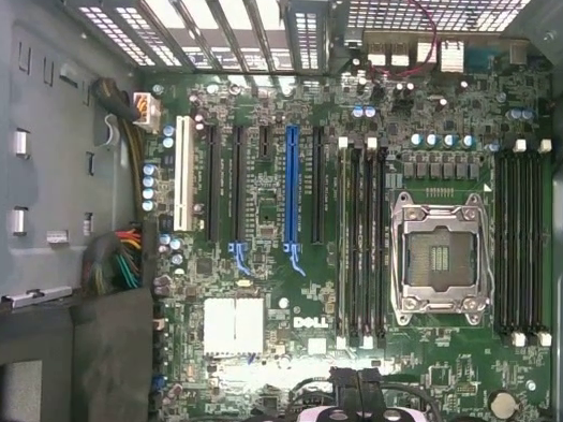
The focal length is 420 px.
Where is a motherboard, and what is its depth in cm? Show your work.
Position in the image: (354, 220)
Opposite edges: (160, 245), (549, 245)
Span in the image = 549 − 160 = 389 px
Real span ≈ 30.7 cm
Distance = focal length × real span / span in the image = 420 × 30.7 / 389 = 33.1 cm
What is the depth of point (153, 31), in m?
0.266
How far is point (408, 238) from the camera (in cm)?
33.2
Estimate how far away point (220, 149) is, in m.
0.331
